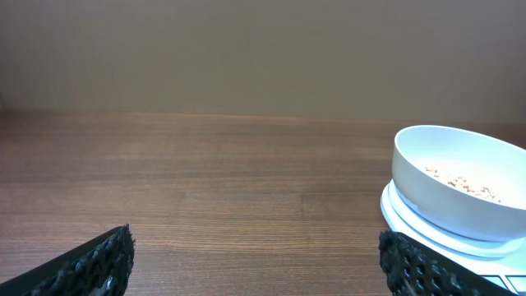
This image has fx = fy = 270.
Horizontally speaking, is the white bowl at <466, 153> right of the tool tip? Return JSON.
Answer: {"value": true}
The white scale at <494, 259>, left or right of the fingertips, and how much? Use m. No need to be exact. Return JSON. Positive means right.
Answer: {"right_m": 0.24}
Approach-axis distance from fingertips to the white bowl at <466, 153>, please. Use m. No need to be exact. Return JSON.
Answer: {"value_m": 0.25}
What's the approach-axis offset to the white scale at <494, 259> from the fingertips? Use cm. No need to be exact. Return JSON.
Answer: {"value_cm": 13}
